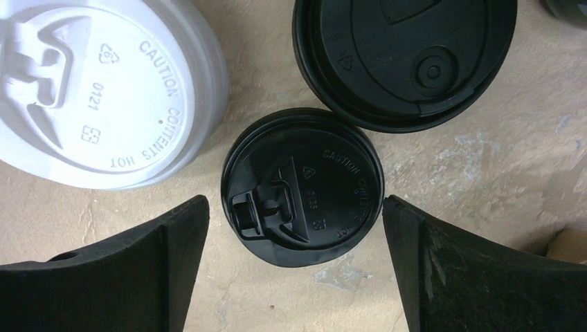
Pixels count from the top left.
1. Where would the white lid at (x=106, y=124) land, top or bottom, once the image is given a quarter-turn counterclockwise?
Bottom.
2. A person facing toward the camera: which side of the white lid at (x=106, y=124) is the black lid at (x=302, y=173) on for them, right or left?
Left.
